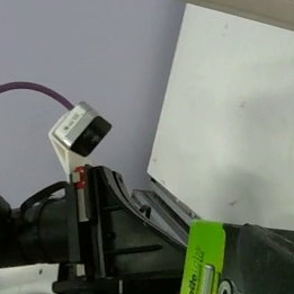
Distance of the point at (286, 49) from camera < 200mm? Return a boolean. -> false
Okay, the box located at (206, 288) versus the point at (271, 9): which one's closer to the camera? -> the point at (271, 9)
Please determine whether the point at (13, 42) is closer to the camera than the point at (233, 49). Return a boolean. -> false
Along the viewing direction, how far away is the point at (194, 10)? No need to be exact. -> about 687mm
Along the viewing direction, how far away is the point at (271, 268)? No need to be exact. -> about 121mm
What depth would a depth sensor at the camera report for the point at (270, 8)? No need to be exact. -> about 235mm
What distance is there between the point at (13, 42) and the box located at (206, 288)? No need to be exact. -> about 564mm
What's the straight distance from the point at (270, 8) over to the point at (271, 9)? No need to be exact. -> about 1mm
